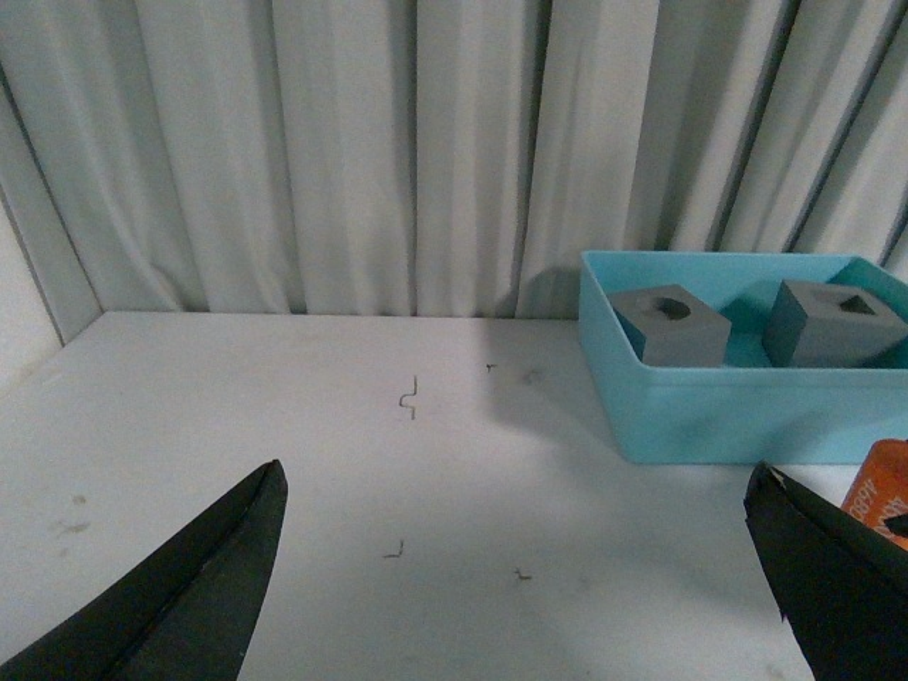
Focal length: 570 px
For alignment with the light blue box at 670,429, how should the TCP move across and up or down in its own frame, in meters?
To center the light blue box at 670,429 on the tool axis, the gripper moves 0.166 meters right and 0.213 meters down.
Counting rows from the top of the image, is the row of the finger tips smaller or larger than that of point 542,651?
The row number is smaller for the finger tips.
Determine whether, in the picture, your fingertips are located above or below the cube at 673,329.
In the picture, the fingertips are below the cube at 673,329.
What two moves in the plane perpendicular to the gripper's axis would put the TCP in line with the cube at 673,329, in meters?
The alignment correction needed for the cube at 673,329 in gripper coordinates is 0.185 meters right and 0.164 meters down.
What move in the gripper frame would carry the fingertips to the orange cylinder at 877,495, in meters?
It's 0.270 meters right, 0.198 meters down and 0.193 meters forward in the gripper's frame.
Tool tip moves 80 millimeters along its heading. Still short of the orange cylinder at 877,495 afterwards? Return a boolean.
true
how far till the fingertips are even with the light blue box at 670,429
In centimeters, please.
Something like 28.3 centimeters.
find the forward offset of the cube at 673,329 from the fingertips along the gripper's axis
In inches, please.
14.2 inches.
